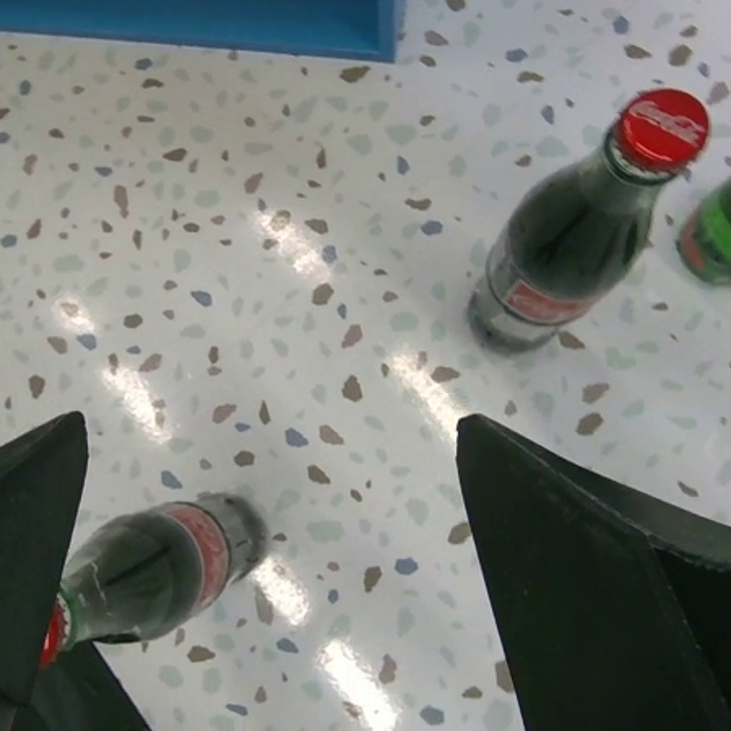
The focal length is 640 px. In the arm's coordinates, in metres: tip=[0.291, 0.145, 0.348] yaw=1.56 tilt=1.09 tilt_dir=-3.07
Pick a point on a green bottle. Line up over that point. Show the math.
Green bottle: at (730, 242)
Where the gripper would land: (351, 468)
Error right in the picture: about 0.245 m
Error up in the picture: about 0.135 m
Picture right, in the arm's axes = (cos(yaw), sin(yaw)) = (cos(1.56), sin(1.56)) = (0.011, 1.000)
Picture up, in the arm's axes = (-sin(yaw), cos(yaw)) = (-1.000, 0.011)
Move = error right * picture right + error up * picture up = 0.245 * (0.011, 1.000) + 0.135 * (-1.000, 0.011) = (-0.132, 0.246) m
Goal = tip + move = (0.291, 0.145) + (-0.132, 0.246) = (0.159, 0.391) m
Distance to move = sqrt((-0.132)^2 + 0.246^2) = 0.279 m
Already lined up (within 0.02 m)? 0.279 >= 0.02, so no
